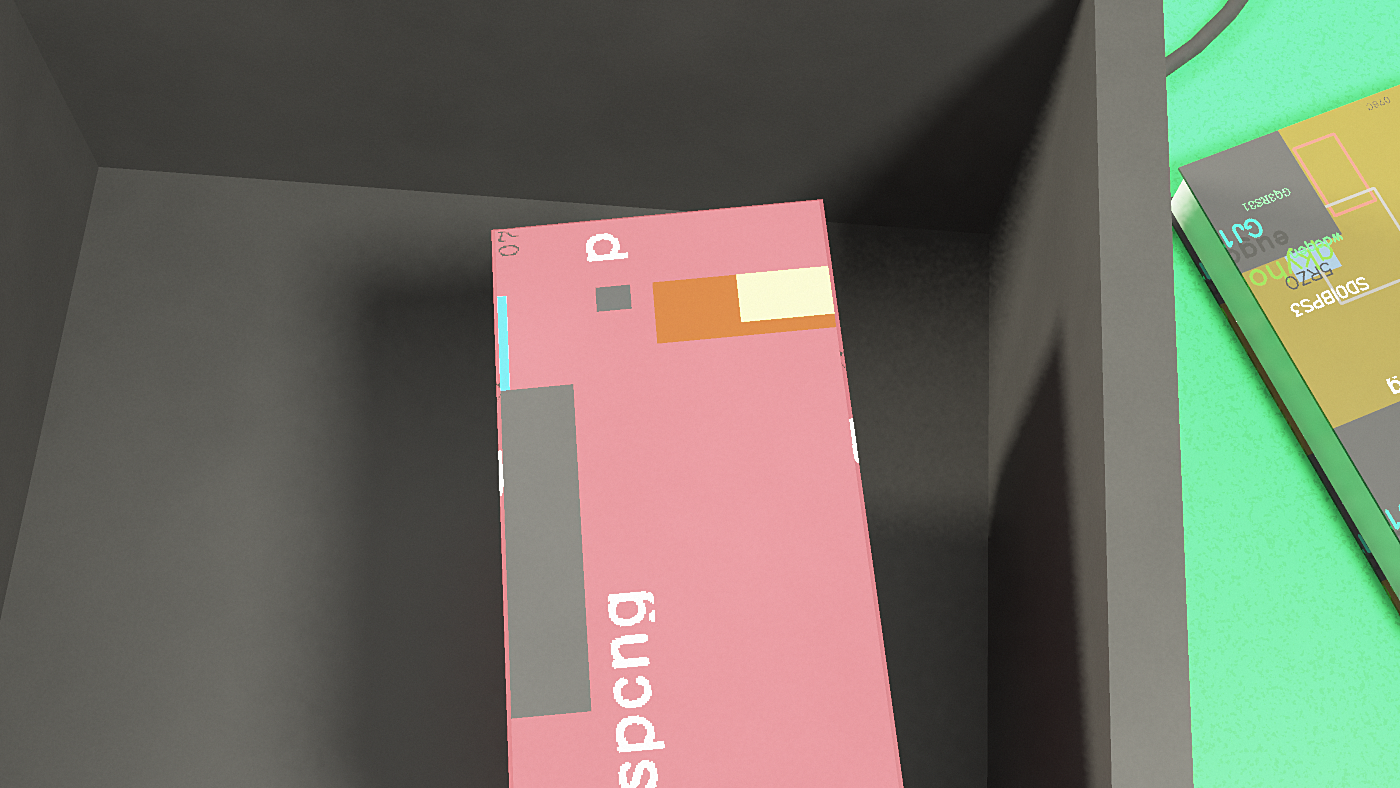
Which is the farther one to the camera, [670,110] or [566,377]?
[670,110]

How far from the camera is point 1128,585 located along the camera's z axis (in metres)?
0.33

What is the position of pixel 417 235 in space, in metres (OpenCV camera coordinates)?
(-0.073, -0.041, 0.482)

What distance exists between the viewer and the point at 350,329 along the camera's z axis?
0.47m

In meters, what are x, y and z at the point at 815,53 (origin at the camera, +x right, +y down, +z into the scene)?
(0.026, -0.076, 0.417)

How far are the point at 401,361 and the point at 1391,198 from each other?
0.26 m

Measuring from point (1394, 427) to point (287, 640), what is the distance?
0.27m

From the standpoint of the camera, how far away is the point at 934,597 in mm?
450

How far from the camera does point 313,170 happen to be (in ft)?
1.58

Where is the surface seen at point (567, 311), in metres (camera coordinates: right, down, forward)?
(-0.025, -0.016, 0.355)

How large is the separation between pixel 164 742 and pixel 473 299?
0.13 m

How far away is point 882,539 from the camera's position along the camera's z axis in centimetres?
45.5

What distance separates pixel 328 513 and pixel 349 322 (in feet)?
0.17

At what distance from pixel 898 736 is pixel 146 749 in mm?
173

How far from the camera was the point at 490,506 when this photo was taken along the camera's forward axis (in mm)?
454

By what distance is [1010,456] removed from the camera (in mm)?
434

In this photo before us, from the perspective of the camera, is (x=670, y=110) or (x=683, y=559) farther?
(x=670, y=110)

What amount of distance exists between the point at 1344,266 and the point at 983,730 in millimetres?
150

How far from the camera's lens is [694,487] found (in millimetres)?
336

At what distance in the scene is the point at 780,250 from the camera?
35.9 cm
